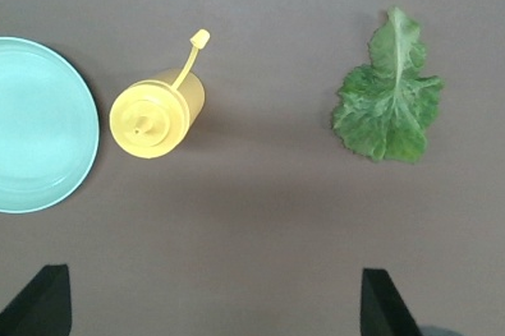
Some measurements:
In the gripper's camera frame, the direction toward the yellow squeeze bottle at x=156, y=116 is up.
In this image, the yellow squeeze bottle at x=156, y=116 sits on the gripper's left.
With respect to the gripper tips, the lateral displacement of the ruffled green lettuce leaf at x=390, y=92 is 6.5 inches right.
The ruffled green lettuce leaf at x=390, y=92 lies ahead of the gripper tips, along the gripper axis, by 15.2 inches.
